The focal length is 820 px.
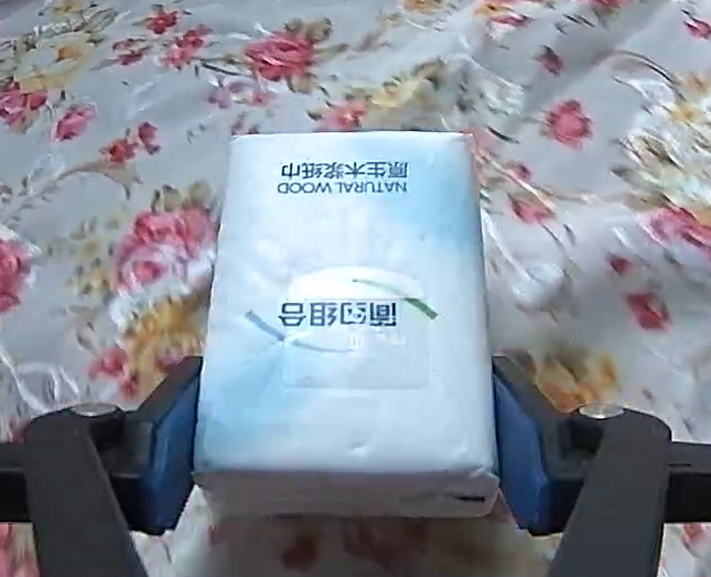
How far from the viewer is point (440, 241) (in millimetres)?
134

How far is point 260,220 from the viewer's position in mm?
137

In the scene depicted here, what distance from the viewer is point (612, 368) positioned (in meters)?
0.18

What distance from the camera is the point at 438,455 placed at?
11.5 cm

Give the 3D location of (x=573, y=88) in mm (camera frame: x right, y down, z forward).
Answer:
(64, -57, 227)

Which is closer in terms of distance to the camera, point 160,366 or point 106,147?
point 160,366

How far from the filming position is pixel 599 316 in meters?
0.19

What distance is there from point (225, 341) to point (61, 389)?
8.4cm

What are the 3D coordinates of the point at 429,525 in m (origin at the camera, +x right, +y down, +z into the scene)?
(0.015, 0.051, 0.169)

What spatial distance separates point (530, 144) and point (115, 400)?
12.7cm

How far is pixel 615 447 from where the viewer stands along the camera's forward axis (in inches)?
3.44

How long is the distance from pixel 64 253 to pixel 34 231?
0.044 ft

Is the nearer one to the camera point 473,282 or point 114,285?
point 473,282

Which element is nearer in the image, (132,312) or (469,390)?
(469,390)

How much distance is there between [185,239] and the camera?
8.25 inches

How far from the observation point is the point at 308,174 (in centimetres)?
14.2

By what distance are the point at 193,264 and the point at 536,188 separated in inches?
3.56

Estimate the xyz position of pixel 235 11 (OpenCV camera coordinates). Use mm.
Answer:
(-40, -91, 259)

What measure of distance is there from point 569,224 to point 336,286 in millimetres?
92

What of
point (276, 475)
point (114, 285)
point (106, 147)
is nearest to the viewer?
point (276, 475)

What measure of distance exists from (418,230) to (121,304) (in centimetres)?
9.6

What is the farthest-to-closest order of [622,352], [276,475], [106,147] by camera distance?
[106,147] → [622,352] → [276,475]

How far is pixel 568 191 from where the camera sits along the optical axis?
208mm
